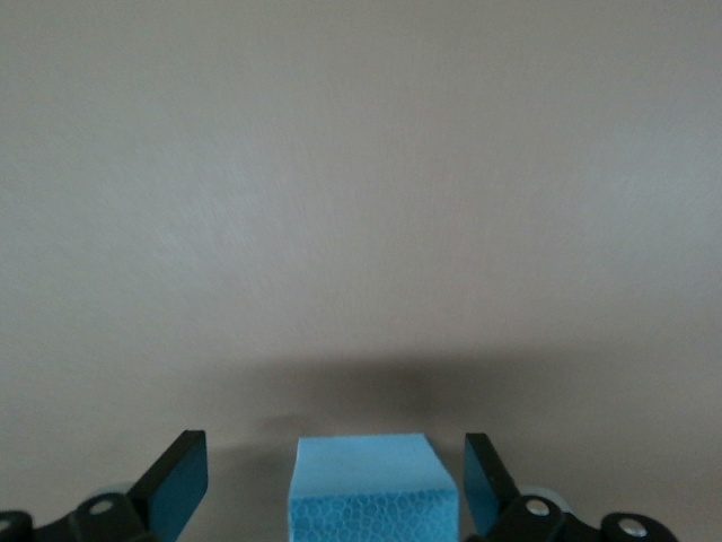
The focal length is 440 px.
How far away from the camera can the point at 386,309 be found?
7.74 inches

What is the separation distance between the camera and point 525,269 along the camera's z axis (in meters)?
0.20

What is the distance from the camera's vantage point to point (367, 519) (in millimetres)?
132

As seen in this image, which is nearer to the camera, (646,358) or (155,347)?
(155,347)

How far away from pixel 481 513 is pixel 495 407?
0.259ft

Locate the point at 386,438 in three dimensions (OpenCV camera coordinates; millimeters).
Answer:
(9, 65, 174)

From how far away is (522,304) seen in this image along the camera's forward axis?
202 mm

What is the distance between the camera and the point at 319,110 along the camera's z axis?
0.19 meters

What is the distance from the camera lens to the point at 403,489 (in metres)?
0.13

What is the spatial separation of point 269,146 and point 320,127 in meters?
0.02

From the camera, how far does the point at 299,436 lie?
0.634 ft

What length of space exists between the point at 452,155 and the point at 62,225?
17.2cm

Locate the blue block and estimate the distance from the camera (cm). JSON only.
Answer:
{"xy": [372, 489], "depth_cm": 13.4}

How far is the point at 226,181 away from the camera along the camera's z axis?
0.625 ft

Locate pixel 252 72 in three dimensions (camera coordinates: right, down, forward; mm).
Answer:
(-49, -89, 191)

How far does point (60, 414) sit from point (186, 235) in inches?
3.65
